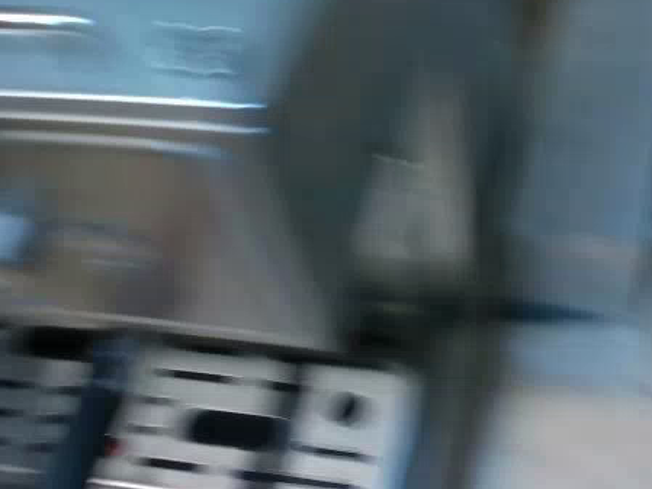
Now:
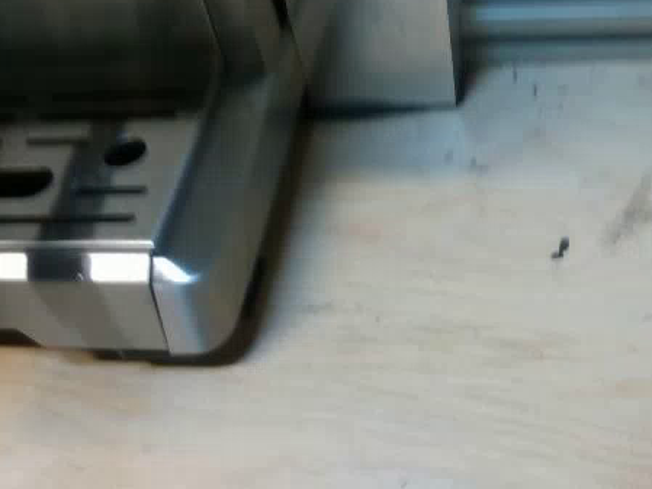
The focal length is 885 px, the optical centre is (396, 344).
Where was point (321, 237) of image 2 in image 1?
[504, 458]
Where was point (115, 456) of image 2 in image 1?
out of view
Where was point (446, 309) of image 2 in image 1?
out of view
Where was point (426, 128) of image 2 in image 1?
[601, 338]
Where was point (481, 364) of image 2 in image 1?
out of view
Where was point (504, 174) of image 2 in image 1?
out of view
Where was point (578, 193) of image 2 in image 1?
out of view
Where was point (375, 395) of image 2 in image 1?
out of view
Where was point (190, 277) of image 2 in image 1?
out of view
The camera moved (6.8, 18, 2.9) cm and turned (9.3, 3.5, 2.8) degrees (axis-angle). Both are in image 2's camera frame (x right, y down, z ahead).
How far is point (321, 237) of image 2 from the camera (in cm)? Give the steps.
In image 1: (504, 458)
Lens distortion: small
With the camera's turn undone = (504, 458) rotated by (-9.3, -3.5, -2.8) degrees = (461, 603)
Shift in y = 603 - 237 = 366 px
Pixels from centre = 603 - 344 = 259 px
Depth = (focal length × move down - pixels from centre × move ahead) / shift = (885 × 18 - 259 × 2.9) / 366 = (15930 - 751.1) / 366 = 15178.9 / 366 = 41.5 cm
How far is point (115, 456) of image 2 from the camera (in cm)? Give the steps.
In image 1: out of view, so can't triangulate
Depth ≈ 35.6 cm
